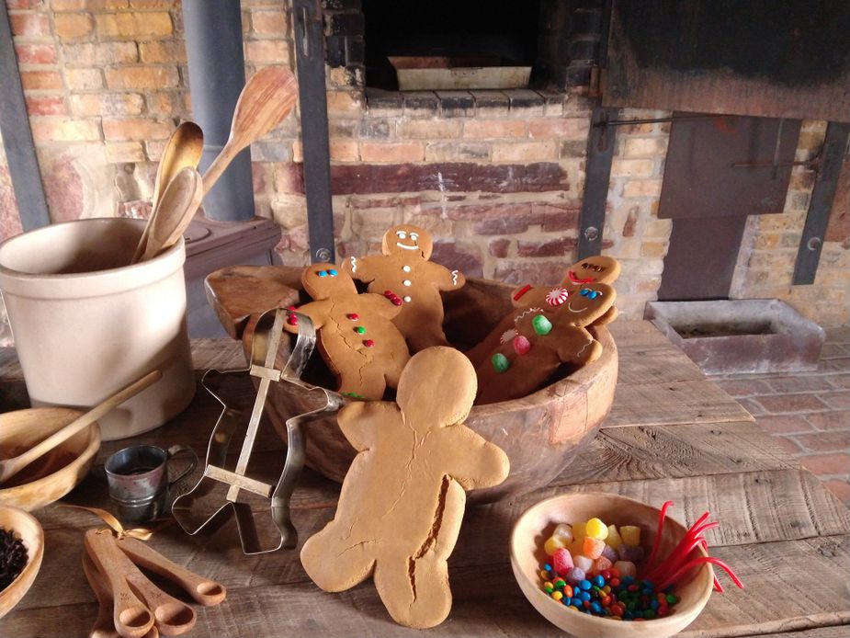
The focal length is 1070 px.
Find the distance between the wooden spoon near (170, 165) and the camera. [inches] 48.1
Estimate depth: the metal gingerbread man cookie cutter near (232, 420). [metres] 1.109
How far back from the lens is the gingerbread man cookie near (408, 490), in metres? 1.013
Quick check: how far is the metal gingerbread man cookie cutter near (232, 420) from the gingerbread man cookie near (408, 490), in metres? 0.215
